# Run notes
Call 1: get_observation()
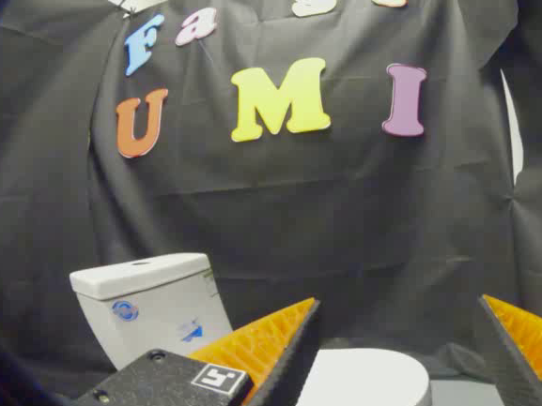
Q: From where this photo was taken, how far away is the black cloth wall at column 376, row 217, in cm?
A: I'd say 103cm.
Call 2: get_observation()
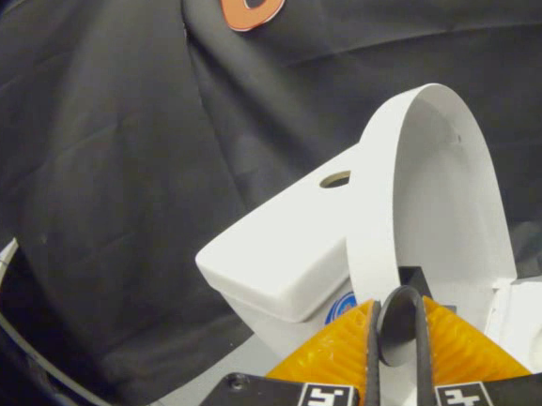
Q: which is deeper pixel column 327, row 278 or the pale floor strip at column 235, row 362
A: The pale floor strip at column 235, row 362 is more distant.
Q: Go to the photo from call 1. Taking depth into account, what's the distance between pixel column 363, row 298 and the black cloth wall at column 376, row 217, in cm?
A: Best guess: 38cm.
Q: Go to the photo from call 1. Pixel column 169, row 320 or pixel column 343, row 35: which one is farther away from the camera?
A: Pixel column 343, row 35, by depth.
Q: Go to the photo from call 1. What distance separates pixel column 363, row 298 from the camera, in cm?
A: Close to 108cm.
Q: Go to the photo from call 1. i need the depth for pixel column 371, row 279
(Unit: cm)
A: It's 106cm away.
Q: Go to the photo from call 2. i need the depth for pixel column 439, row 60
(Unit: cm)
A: It's roughly 62cm from the lens.
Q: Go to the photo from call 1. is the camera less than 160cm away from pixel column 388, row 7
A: yes
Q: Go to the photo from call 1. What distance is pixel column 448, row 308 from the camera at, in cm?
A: About 90cm.
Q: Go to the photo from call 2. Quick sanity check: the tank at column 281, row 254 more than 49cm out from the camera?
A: no
